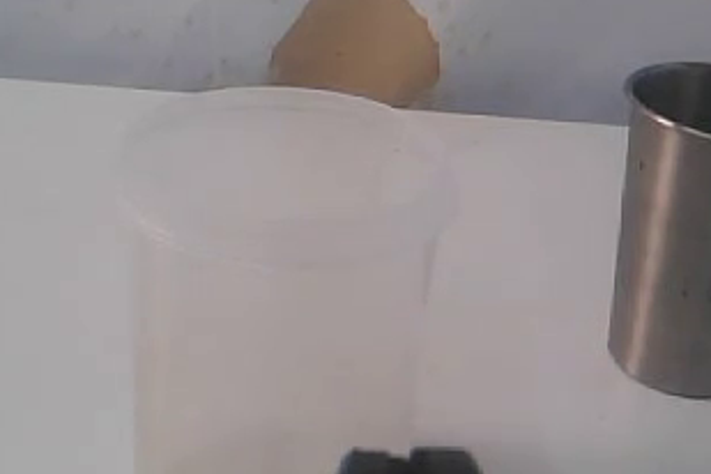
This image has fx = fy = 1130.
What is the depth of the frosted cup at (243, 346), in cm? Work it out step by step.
True span ≈ 8.0 cm
Edges: (137, 351), (417, 338)
Span in the image = √((417 - 137)² + (351 - 338)²) = 280 px
Depth = focal length × true span / span in the image = 1130 × 8.0 / 280 = 32.3 cm
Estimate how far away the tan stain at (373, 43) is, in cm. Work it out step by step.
True span ≈ 10.3 cm
Edges: (308, 3), (433, 81)
Span in the image = √((433 - 308)² + (81 - 3)²) = 147 px
Depth = focal length × true span / span in the image = 1130 × 10.3 / 147 = 79.2 cm
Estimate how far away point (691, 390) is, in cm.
47.2
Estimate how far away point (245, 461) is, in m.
0.321
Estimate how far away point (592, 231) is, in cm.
61.1
